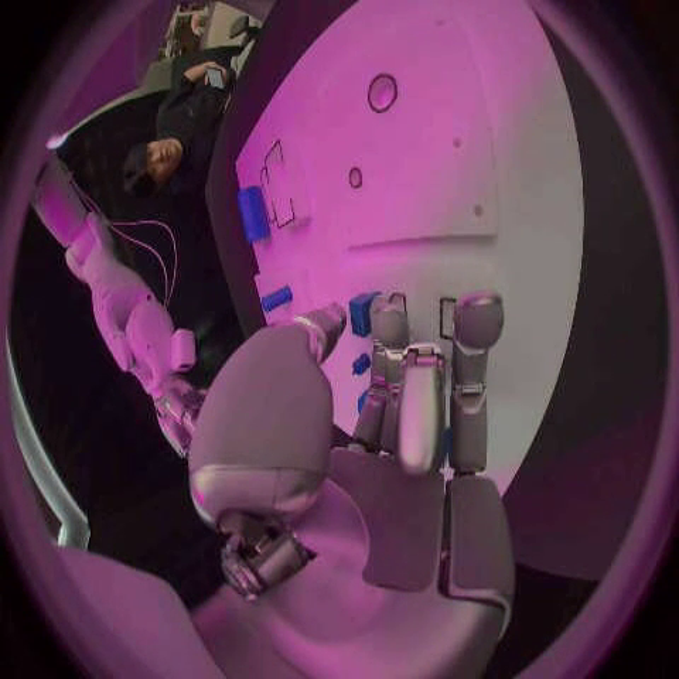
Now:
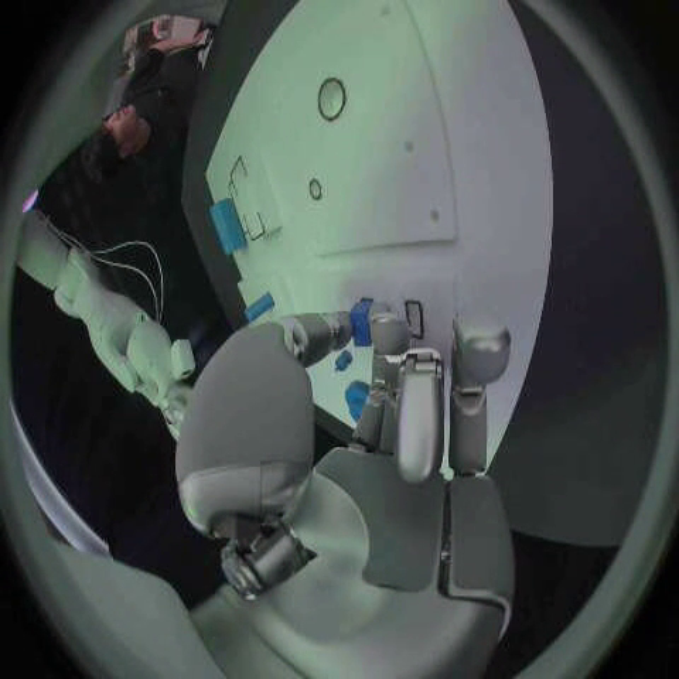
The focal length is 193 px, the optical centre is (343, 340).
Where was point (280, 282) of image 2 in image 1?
[303, 274]
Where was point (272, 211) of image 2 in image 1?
[304, 199]
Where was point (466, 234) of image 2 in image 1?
[504, 233]
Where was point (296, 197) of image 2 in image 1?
[332, 185]
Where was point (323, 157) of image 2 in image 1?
[367, 147]
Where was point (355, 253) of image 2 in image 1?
[390, 247]
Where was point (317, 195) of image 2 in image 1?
[356, 184]
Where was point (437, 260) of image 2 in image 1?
[475, 258]
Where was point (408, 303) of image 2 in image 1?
[443, 300]
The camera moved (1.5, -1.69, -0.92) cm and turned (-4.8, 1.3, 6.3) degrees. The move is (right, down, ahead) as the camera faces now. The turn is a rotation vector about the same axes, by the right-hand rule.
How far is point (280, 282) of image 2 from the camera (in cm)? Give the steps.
Same point in image 1: (303, 274)
Lens distortion: too large to triangulate
Depth ≈ 21.3 cm
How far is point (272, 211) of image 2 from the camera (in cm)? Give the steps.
Same point in image 1: (304, 199)
Lens distortion: too large to triangulate
Depth ≈ 16.0 cm
